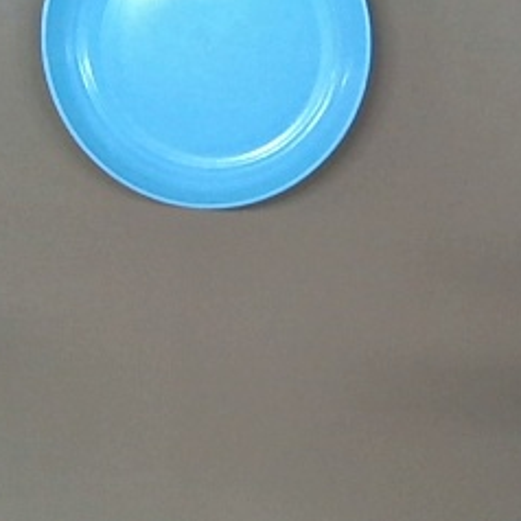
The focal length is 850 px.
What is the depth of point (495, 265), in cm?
55.7
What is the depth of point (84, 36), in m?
0.52
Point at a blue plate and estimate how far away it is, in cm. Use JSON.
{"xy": [206, 14], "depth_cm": 52.2}
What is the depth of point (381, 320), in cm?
56.8
